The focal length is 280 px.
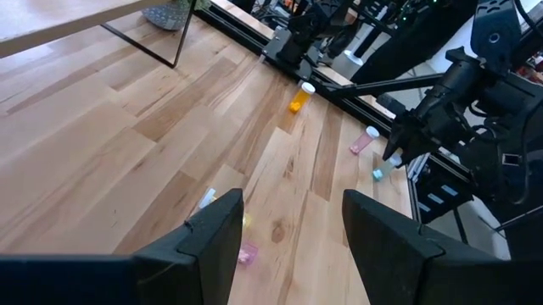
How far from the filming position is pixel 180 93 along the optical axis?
1.455 feet

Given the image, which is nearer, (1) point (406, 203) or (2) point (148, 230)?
(2) point (148, 230)

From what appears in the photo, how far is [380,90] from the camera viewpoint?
2.040 feet

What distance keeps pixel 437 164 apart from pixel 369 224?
0.731 m

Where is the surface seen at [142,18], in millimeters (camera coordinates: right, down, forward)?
(-251, -262, 521)

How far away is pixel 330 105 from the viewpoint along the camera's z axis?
2.170ft

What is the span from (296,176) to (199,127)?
171mm

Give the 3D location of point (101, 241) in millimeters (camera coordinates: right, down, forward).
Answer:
(-167, 84, 264)

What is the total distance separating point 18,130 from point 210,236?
0.346m

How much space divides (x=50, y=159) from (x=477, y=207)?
3.228 metres

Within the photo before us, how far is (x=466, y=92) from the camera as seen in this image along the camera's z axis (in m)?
0.437

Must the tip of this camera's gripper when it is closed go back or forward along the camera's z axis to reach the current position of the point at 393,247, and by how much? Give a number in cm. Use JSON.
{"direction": "back", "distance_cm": 3.8}

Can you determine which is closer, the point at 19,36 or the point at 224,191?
the point at 19,36

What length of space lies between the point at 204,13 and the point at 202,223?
66.5 centimetres

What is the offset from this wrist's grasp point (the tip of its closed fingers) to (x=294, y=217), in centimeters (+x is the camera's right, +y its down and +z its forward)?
(2.1, 7.1, 28.4)

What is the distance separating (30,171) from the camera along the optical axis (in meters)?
0.273

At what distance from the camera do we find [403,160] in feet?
1.665

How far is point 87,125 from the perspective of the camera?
33.2 cm

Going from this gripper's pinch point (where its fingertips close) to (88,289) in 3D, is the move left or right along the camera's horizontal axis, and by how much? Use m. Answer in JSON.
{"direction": "left", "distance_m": 0.034}

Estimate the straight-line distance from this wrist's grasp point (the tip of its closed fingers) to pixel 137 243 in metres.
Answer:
0.235

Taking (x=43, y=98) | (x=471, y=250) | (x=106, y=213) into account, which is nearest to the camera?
(x=471, y=250)

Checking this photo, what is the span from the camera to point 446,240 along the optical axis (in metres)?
0.067

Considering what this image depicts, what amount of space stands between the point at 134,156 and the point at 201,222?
303 mm

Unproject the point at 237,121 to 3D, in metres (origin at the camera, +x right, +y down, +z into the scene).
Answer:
(-0.060, -0.056, 0.466)

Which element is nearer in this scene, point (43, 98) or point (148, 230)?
point (148, 230)

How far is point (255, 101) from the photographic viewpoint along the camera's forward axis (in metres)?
0.528

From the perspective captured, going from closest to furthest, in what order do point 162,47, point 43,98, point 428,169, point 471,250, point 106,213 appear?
point 471,250 < point 106,213 < point 43,98 < point 162,47 < point 428,169
